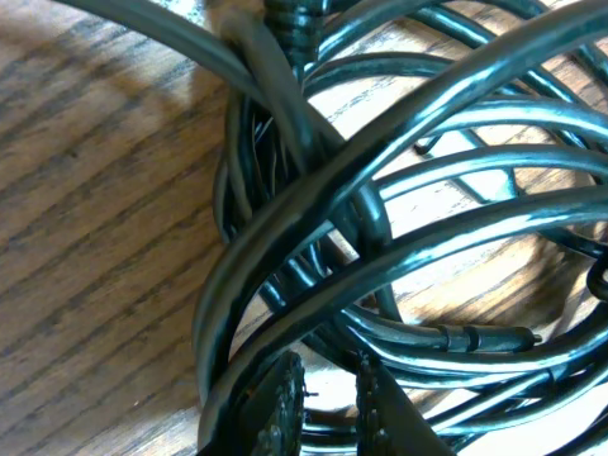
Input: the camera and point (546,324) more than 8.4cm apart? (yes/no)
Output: yes
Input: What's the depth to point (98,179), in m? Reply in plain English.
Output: The distance between the lens and point (98,179) is 0.075m.
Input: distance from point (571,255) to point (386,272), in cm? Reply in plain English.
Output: Between point (571,255) and point (386,272), the distance is 8.4cm.
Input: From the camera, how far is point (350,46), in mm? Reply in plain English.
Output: Measured from the camera, point (350,46) is 77mm away.
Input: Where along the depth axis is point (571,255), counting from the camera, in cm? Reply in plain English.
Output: The distance between the lens and point (571,255) is 11.4cm.
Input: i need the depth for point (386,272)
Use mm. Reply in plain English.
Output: Point (386,272) sits 60mm from the camera.
